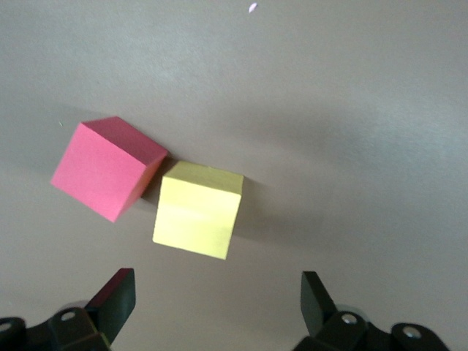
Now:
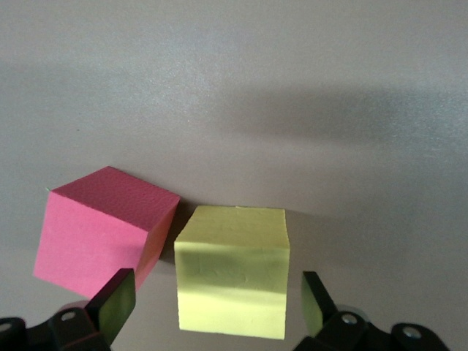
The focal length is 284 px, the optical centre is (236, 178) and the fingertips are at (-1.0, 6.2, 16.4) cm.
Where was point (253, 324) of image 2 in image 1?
[206, 244]
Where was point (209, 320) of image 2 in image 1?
[175, 237]
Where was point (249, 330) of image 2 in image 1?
[202, 248]
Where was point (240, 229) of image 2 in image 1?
[209, 179]
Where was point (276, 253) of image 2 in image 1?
[232, 196]
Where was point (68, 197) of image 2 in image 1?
[92, 129]
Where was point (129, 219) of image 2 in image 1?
[133, 154]
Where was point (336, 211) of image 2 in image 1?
[279, 184]
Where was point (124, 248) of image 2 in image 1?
[126, 174]
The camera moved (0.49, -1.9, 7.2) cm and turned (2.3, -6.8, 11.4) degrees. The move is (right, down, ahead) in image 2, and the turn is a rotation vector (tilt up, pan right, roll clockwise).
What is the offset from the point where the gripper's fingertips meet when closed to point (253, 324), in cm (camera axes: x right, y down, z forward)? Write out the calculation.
In image 1: (206, 244)
Lens distortion: small
Without the rotation = (206, 244) rotated by (-2.3, 6.8, -11.4) degrees = (254, 257)
Parallax in y = 257 − 324 = -67 px
Pixels from centre = 257 − 178 = 79 px
Depth = (focal length × move down − pixels from centre × move ahead) / parallax = (284 × (-1.9) − 79 × 7.2) / (-67) = (-539.6 − 568.8) / (-67) = -1108.4 / (-67) = 16.5 cm
Right of the camera = (x − centre x) × depth / focal length = (253 − 236) × 16.5 / 284 = 1.0 cm
Down from the camera = (y − centre y) × depth / focal length = (324 − 178) × 16.5 / 284 = 8.5 cm
Offset = (right, down, depth) − fingertips = (1.0, 8.5, 16.5) − (-1.0, 6.2, 16.4) = (2.0, 2.3, 0.1) cm
Is that point where the fingertips would close? no
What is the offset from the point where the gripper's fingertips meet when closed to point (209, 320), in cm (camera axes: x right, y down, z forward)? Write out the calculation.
In image 1: (175, 237)
Lens distortion: small
Without the rotation = (175, 237) rotated by (-2.3, 6.8, -11.4) degrees = (223, 255)
Parallax in y = 255 − 320 = -65 px
Pixels from centre = 255 − 178 = 77 px
Depth = (focal length × move down − pixels from centre × move ahead) / parallax = (284 × (-1.9) − 77 × 7.2) / (-65) = (-539.6 − 554.4) / (-65) = -1094 / (-65) = 16.8 cm
Right of the camera = (x − centre x) × depth / focal length = (209 − 236) × 16.8 / 284 = -1.6 cm
Down from the camera = (y − centre y) × depth / focal length = (320 − 178) × 16.8 / 284 = 8.4 cm
Offset = (right, down, depth) − fingertips = (-1.6, 8.4, 16.8) − (-1.0, 6.2, 16.4) = (-0.6, 2.2, 0.4) cm
Is that point where the fingertips would close? no
